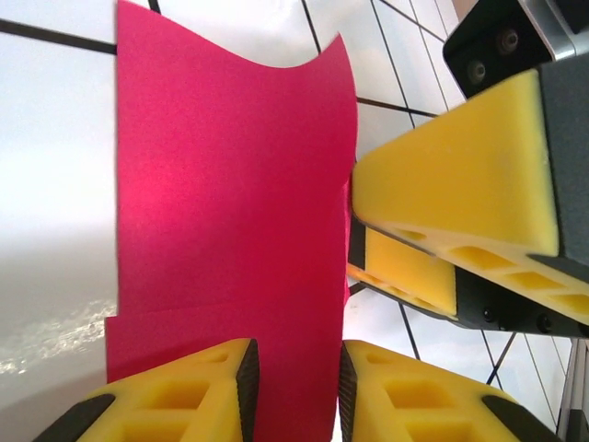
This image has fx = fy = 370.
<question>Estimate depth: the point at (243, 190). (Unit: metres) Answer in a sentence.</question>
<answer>Relative to the camera, the point at (243, 190) sits at a depth of 0.127 m.</answer>
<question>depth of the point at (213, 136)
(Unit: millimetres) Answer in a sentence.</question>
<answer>From the viewpoint of this photo, the point at (213, 136) is 127 mm away.</answer>
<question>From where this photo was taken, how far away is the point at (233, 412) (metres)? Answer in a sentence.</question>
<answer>The camera is separated from the point at (233, 412) by 0.064 m.</answer>
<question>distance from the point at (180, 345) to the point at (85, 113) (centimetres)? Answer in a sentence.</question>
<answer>A straight line from the point at (180, 345) to the point at (85, 113) would be 6.9 cm long.</answer>
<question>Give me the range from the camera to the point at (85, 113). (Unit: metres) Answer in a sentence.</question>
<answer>From where the picture was taken, the point at (85, 113) is about 0.099 m away.</answer>
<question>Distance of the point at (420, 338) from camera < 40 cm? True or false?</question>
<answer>True.</answer>
